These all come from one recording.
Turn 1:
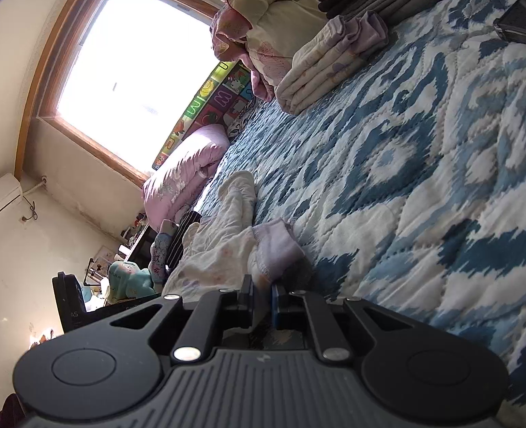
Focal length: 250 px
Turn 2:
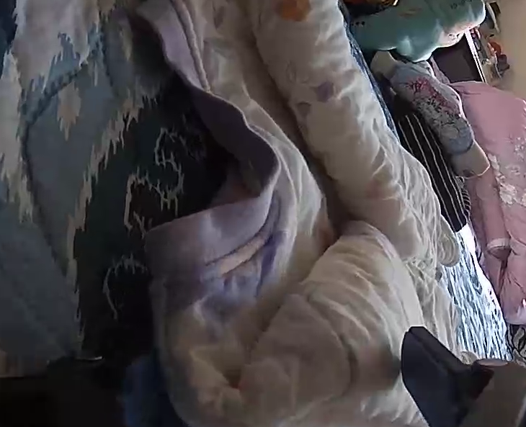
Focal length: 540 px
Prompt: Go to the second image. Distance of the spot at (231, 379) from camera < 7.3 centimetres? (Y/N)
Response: N

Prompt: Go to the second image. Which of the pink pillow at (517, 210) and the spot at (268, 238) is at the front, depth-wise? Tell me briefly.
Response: The spot at (268, 238) is closest.

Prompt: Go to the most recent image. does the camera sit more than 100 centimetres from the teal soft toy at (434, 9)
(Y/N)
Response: N

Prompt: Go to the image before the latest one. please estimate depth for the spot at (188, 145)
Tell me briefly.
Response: I'd estimate 140.0 centimetres.

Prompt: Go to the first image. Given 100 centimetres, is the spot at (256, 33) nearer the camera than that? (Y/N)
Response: Y

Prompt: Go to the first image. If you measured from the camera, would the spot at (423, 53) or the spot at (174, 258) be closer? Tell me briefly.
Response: It looks like the spot at (423, 53) is nearer.

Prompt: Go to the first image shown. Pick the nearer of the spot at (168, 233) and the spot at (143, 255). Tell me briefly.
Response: It's the spot at (168, 233).

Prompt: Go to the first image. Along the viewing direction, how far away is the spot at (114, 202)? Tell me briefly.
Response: Around 207.2 centimetres.

